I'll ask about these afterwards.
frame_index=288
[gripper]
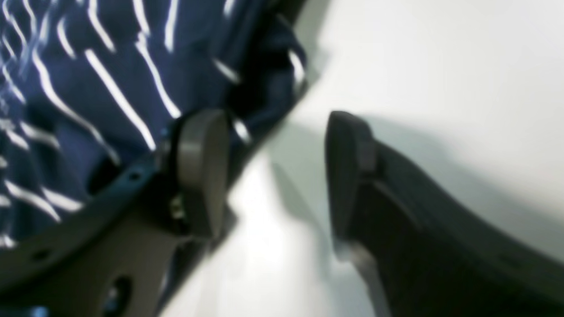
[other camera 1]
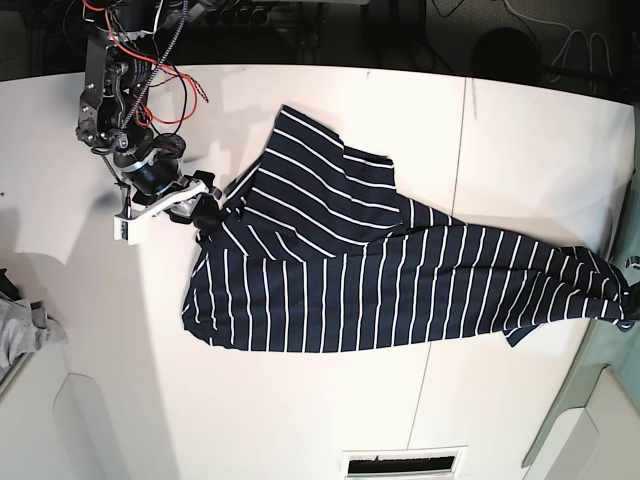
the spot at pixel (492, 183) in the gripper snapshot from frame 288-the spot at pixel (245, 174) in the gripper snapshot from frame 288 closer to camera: spot at pixel (492, 183) in the gripper snapshot from frame 288
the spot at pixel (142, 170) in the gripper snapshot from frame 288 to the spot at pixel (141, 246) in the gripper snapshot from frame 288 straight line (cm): 2.0
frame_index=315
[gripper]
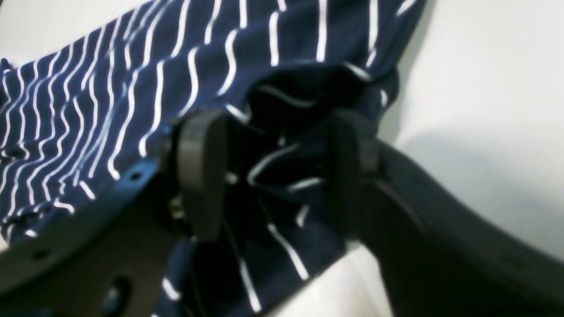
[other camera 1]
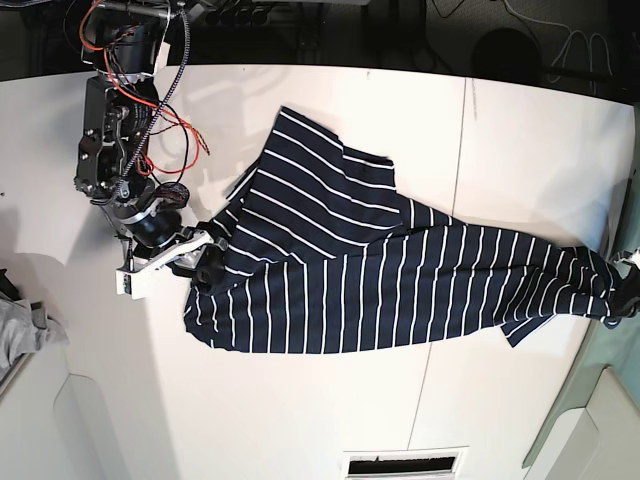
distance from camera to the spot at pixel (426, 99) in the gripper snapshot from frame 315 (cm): 13.8
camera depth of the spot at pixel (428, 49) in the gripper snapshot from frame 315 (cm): 14.0
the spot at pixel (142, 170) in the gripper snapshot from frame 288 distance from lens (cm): 8.2
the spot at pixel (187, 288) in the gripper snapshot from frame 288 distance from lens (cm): 14.6
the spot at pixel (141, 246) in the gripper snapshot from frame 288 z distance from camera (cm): 7.6
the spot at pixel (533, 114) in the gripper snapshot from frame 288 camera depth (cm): 9.2
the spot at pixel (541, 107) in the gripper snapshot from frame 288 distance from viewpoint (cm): 9.1
